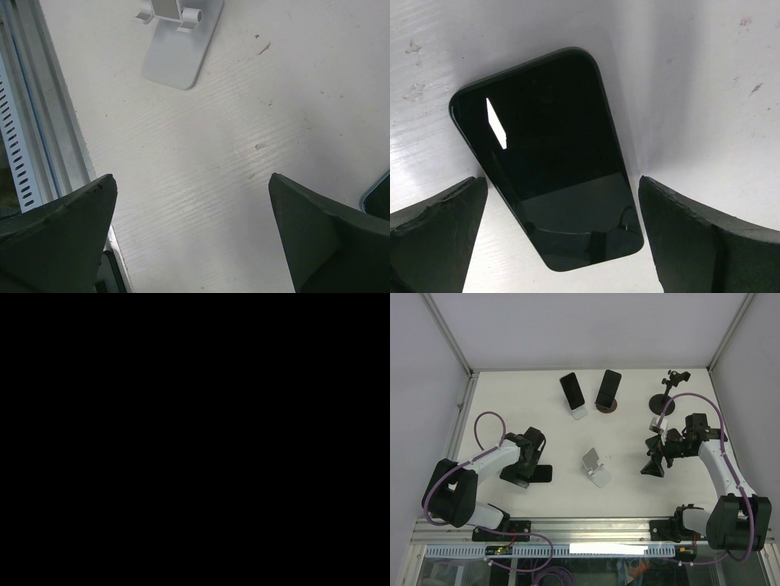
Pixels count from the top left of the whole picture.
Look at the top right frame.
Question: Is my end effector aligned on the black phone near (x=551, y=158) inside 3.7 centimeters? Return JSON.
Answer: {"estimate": true}

